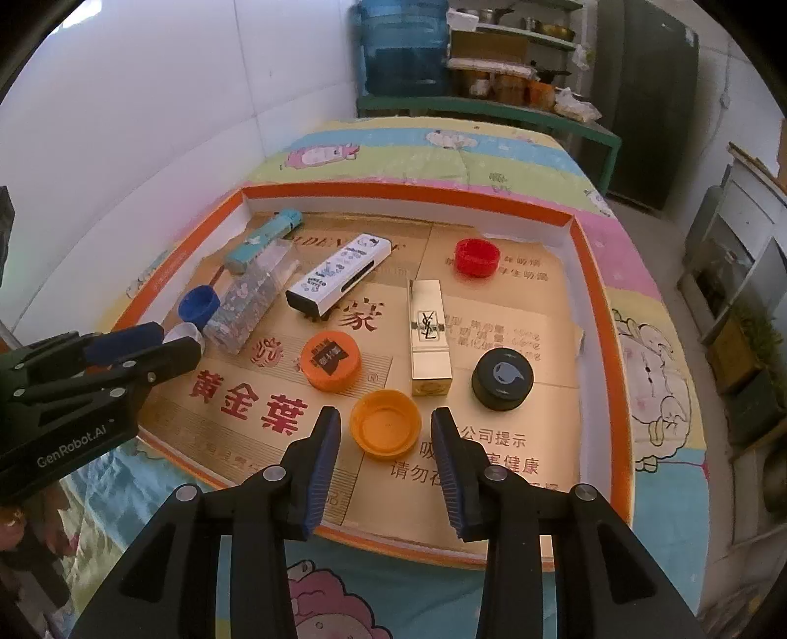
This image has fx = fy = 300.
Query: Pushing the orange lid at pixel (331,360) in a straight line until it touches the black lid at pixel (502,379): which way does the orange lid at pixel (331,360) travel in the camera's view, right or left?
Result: Right.
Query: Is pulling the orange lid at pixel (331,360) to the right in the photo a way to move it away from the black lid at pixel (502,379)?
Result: No.
